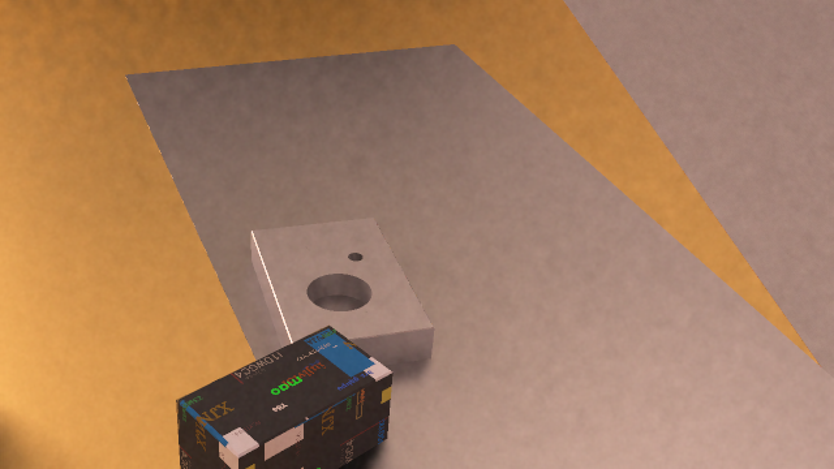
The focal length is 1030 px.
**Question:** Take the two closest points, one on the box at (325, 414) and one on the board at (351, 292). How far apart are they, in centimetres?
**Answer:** 1

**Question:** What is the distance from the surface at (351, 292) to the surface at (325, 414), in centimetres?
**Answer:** 12

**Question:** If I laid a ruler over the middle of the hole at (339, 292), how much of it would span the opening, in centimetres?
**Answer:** 3

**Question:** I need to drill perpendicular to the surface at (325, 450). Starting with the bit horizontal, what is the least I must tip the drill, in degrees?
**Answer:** 0

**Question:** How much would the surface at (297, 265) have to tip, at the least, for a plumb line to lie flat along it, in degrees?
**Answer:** 90

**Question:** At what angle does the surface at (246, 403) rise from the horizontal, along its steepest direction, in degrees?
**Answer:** 0

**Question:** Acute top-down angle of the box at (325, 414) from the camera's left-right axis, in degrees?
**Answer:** 44

